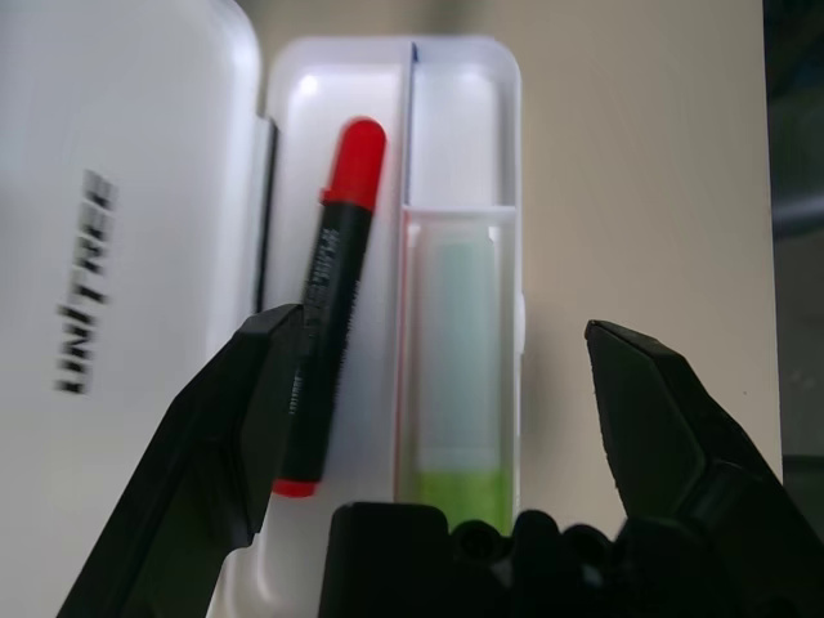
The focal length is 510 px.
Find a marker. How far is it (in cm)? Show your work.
Pixel: (327, 348)
Edge pixels: (291, 496), (364, 119)
Apparent size = √((364 - 291)² + (496 - 119)²) = 384 px
Real size ≈ 12.3 cm
Depth = focal length × real size / apparent size = 510 × 12.3 / 384 = 16.3 cm
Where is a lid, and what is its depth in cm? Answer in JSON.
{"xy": [116, 259], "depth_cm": 12.9}
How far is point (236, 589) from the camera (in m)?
0.152
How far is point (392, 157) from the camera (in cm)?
17.7
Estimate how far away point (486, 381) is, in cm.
16.0
